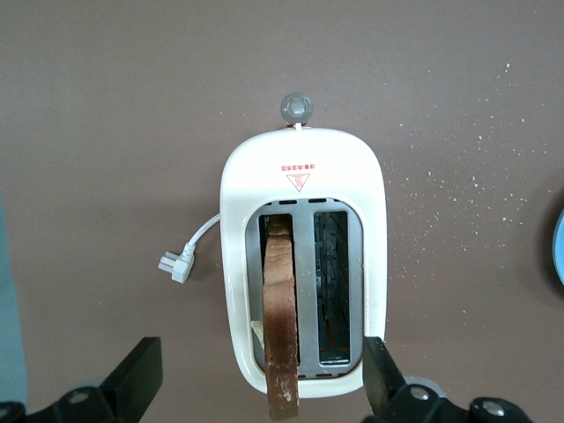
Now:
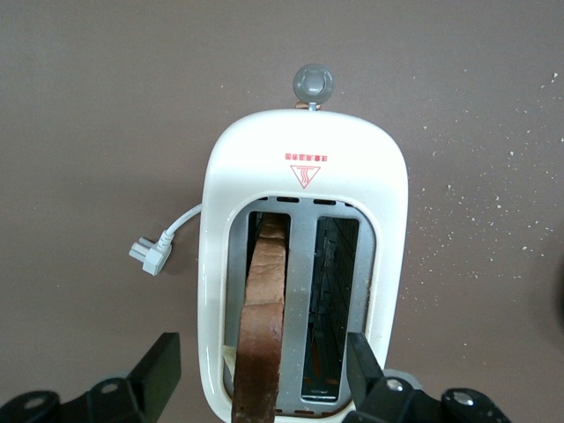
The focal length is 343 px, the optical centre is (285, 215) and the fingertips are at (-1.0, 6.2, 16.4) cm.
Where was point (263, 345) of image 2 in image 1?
[281, 310]
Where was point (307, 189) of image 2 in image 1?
[302, 191]
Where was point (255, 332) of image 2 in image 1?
[274, 302]
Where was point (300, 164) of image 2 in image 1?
[293, 173]
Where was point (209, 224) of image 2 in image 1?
[227, 230]
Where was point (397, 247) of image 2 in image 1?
[380, 229]
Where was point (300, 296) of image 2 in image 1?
[307, 279]
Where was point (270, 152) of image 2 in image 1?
[268, 167]
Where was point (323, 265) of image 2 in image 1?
[326, 254]
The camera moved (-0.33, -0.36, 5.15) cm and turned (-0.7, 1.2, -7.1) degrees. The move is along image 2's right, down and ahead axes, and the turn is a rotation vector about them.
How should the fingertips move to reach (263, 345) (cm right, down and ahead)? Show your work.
In image 1: (281, 310)
Lens distortion: small
Corrected for the turn = (281, 310) rotated by (0.7, -1.2, 7.1) degrees = (262, 304)
Disparity in y = 304 - 345 = -41 px
Pixels from centre = 304 - 215 = 89 px
Depth = (focal length * move down - pixels from centre * move ahead) / disparity = (343 * (-0.36) - 89 * 5.15) / (-41) = (-123.48 - 458.35) / (-41) = -581.83 / (-41) = 14.2 cm
Right of the camera = (x - centre x) * depth / focal length = (263 - 285) * 14.2 / 343 = -0.9 cm
Down from the camera = (y - centre y) * depth / focal length = (345 - 215) * 14.2 / 343 = 5.4 cm
Offset = (right, down, depth) - fingertips = (-0.9, 5.4, 14.2) - (-1.0, 6.2, 16.4) = (0.1, -0.8, -2.2) cm
If I closed now, would that point be between the fingertips? yes
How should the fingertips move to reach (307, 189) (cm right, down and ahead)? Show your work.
In image 1: (302, 191)
Lens distortion: small
Corrected for the turn = (302, 191) rotated by (0.7, -1.2, 7.1) degrees = (298, 189)
Disparity in x = 298 - 307 = -9 px, too small to triangulate
Estimated depth ≈ 19.8 cm
Right of the camera = (x - centre x) * depth / focal length = (307 - 285) * 19.8 / 343 = 1.3 cm
Down from the camera = (y - centre y) * depth / focal length = (189 - 215) * 19.8 / 343 = -1.5 cm
Offset = (right, down, depth) - fingertips = (1.3, -1.5, 19.8) - (-1.0, 6.2, 16.4) = (2.3, -7.7, 3.4) cm
If I closed now, would that point be between the fingertips? no
